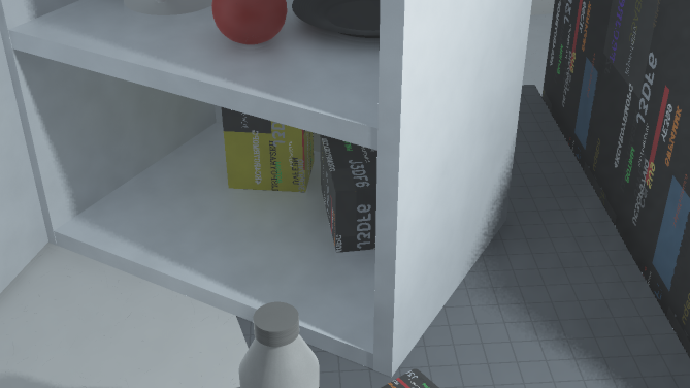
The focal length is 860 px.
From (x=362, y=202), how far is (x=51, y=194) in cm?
31.2

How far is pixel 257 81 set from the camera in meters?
0.68

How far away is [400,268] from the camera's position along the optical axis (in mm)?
681

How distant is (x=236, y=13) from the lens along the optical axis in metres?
0.70

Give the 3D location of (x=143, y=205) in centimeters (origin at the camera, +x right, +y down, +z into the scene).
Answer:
(-21.3, 1.3, 92.4)

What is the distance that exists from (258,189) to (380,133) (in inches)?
14.03

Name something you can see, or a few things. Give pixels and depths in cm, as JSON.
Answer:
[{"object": "box", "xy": [350, 193], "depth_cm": 81.6}, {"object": "bottle", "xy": [280, 385], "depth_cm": 57.2}]

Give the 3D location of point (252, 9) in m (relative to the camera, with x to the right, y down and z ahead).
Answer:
(-0.075, -0.149, 0.703)

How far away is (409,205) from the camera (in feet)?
2.17

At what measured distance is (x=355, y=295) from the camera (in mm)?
796

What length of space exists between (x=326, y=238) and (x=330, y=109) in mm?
257

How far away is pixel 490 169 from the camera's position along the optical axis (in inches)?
32.53

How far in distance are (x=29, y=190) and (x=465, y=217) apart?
0.42 meters

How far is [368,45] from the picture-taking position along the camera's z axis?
74.0 centimetres

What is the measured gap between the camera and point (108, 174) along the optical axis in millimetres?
936
